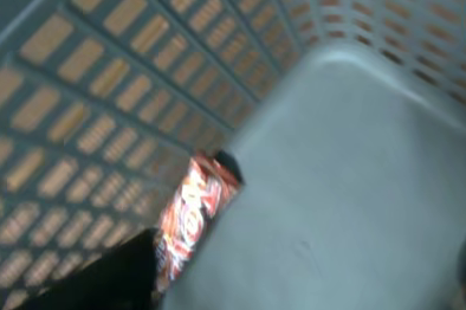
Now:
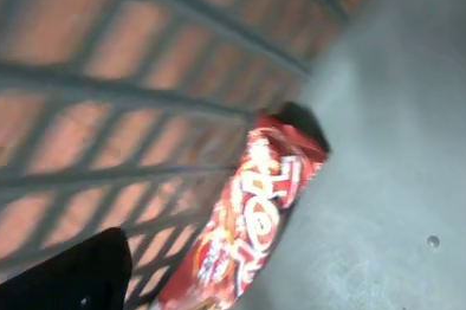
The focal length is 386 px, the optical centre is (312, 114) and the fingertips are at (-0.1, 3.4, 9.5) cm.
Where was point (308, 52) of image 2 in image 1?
[232, 119]
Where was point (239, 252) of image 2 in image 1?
[176, 247]
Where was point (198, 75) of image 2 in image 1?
[163, 116]
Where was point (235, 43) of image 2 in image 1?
[185, 102]
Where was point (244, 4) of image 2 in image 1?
[193, 84]
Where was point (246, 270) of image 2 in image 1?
[180, 260]
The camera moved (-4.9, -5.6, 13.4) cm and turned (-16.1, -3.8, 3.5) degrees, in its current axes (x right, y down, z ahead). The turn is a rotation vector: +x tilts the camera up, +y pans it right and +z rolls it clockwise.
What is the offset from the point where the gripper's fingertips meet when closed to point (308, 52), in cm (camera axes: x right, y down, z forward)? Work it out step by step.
In image 1: (232, 119)
Lens distortion: small
Without the rotation = (232, 119) rotated by (16.1, 3.8, -3.5) degrees = (253, 13)
Disparity in x = 253 - 308 = -55 px
Pixels from centre = 253 - 312 = -59 px
Depth = (focal length * move right - pixels from centre * move ahead) / disparity = (386 * (-4.9) - (-59) * 13.4) / (-55) = (-1891.4 - (-790.6)) / (-55) = -1100.8 / (-55) = 20.0 cm
Right of the camera = (x - centre x) * depth / focal length = (308 - 312) * 20.0 / 386 = -0.2 cm
Down from the camera = (y - centre y) * depth / focal length = (52 - 114) * 20.0 / 386 = -3.2 cm
Offset = (right, down, depth) - fingertips = (-0.2, -3.2, 20.0) - (-0.1, 3.4, 9.5) = (-0.1, -6.6, 10.5) cm
Is that point where the fingertips would close? no
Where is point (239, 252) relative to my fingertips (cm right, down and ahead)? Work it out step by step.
In image 1: (176, 247)
Lens distortion: small
Without the rotation = (176, 247) rotated by (16.1, 3.8, -3.5) degrees = (215, 139)
Disparity in y = 139 - 252 = -113 px
Pixels from centre = 139 - 114 = 25 px
Depth = (focal length * move down - pixels from centre * move ahead) / disparity = (386 * (-5.6) - 25 * 13.4) / (-113) = (-2161.6 - 335) / (-113) = -2496.6 / (-113) = 22.1 cm
Right of the camera = (x - centre x) * depth / focal length = (239 - 312) * 22.1 / 386 = -4.2 cm
Down from the camera = (y - centre y) * depth / focal length = (252 - 114) * 22.1 / 386 = 7.9 cm
Offset = (right, down, depth) - fingertips = (-4.2, 7.9, 22.1) - (-0.1, 3.4, 9.5) = (-4.1, 4.5, 12.6) cm
Is that point where the fingertips would close? no
